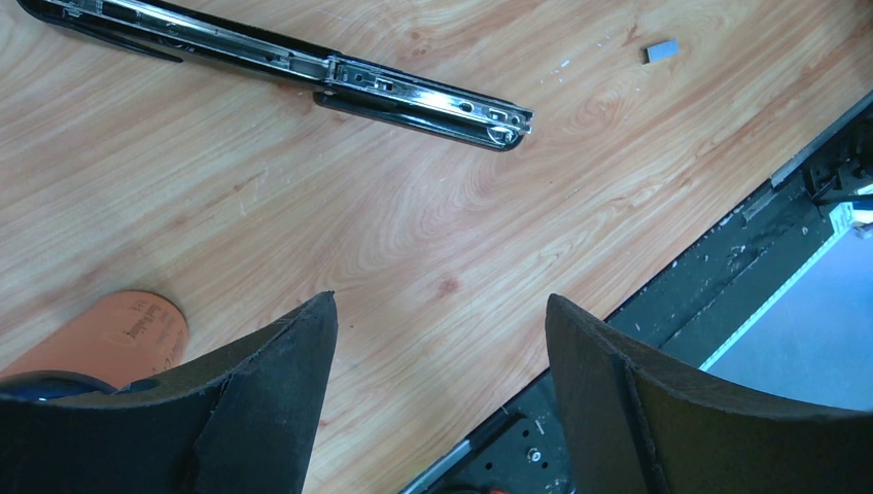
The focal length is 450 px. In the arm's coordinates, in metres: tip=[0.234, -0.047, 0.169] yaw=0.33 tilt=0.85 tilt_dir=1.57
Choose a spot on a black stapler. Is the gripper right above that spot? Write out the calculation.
Black stapler: at (413, 95)
Going straight down, the gripper lands at: (353, 252)
Gap right in the image ≈ 0.033 m
Gap up in the image ≈ 0.102 m
Image right, in the arm's axes = (cos(yaw), sin(yaw)) = (cos(0.33), sin(0.33)) = (0.946, 0.324)
Image up, in the arm's axes = (-sin(yaw), cos(yaw)) = (-0.324, 0.946)
Move = gap right × image right + gap up × image up = 0.033 × (0.946, 0.324) + 0.102 × (-0.324, 0.946) = (-0.002, 0.107) m
New position = tip + move = (0.234, -0.047) + (-0.002, 0.107) = (0.232, 0.060) m
Distance to move = √((-0.002)² + 0.107²) = 0.107 m
Lined up (within 0.02 m)? 0.107 ≥ 0.02, so no
